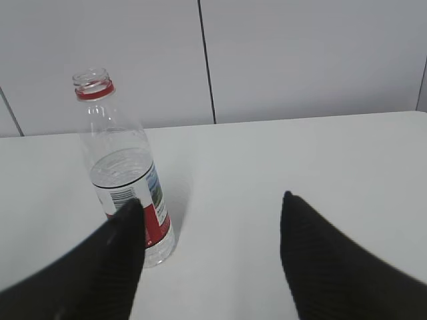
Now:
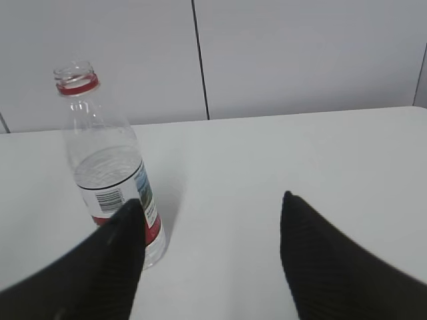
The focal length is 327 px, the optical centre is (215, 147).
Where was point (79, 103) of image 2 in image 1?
[96, 107]
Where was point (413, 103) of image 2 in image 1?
[416, 108]
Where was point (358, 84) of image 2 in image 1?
[361, 89]
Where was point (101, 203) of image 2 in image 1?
[114, 201]
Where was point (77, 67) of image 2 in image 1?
[93, 74]
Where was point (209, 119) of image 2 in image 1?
[215, 122]
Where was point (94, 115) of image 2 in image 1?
[109, 118]
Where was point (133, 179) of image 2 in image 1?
[144, 178]
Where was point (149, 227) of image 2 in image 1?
[159, 224]
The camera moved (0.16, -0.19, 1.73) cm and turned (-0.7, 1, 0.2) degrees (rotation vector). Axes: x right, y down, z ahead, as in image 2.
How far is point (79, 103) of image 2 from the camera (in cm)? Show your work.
Same point in image 1: (96, 107)
Lens distortion: small
With the camera's turn undone = (96, 107) rotated by (0.7, -1, -0.2) degrees = (89, 103)
Shift in x = 89 - 79 = 10 px
Pixels from centre = 89 - 215 = -126 px
Depth = (focal length * move right - pixels from centre * move ahead) / shift = (327 * 0.16 - (-126) * 1.73) / 10 = (52.32 - (-217.98)) / 10 = 270.3 / 10 = 27.0 cm
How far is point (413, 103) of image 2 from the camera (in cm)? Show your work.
Same point in image 1: (416, 108)
Lens distortion: small
With the camera's turn undone = (416, 108) rotated by (0.7, -1, -0.2) degrees = (408, 104)
Shift in x = 408 - 413 = -5 px, too small to triangulate
Estimated depth ≈ 59.5 cm
